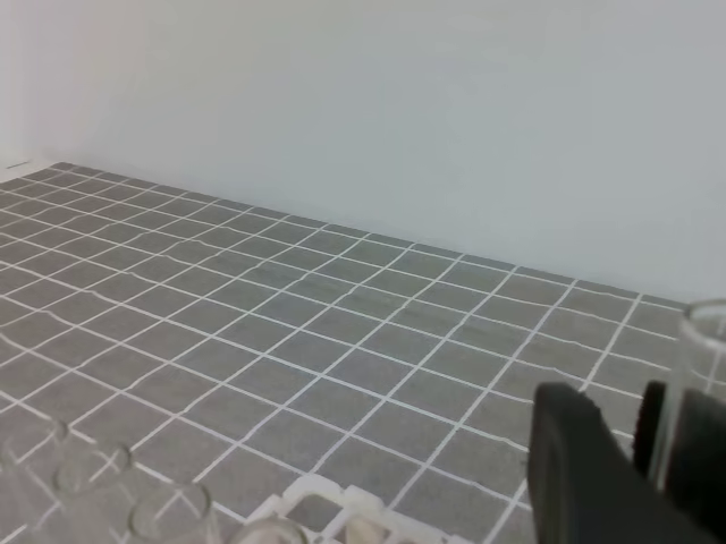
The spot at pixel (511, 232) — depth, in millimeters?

569 mm

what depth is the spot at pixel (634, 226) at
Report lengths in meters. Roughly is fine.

0.51 m

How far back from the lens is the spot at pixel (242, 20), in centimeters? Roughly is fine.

63 cm

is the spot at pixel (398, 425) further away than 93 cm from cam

no

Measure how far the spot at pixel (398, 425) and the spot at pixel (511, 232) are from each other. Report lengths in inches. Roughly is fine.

10 in

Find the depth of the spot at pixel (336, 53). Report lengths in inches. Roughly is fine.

23 in

